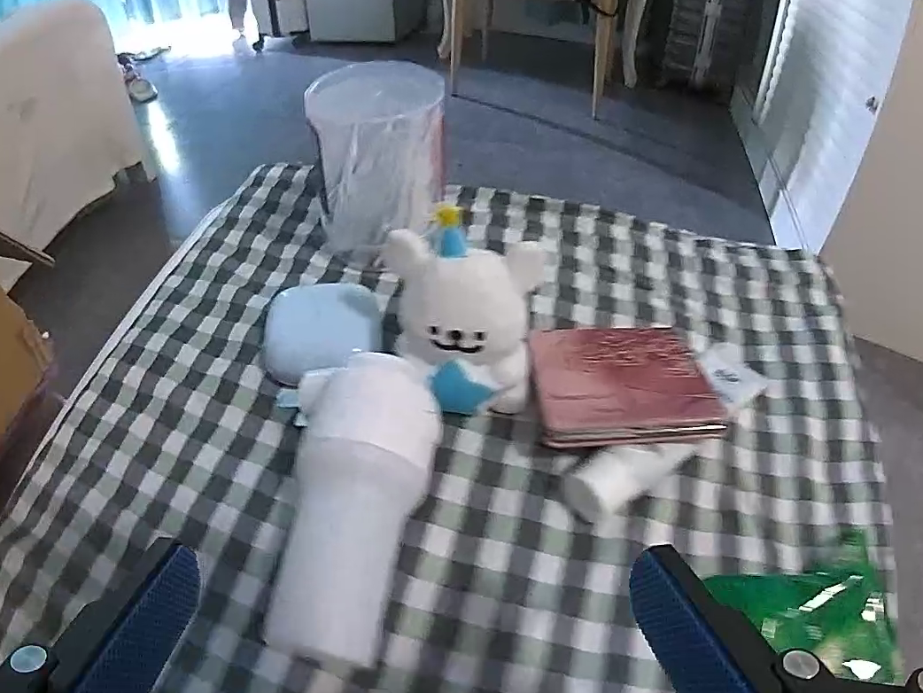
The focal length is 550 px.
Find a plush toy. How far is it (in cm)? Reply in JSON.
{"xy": [462, 313], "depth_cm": 17.8}
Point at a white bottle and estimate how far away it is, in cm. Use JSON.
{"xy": [374, 421], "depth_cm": 16.5}
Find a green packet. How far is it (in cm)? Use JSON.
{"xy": [832, 609], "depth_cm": 13.4}
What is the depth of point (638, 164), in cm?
129.9
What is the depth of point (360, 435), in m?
0.162
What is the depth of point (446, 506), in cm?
18.8
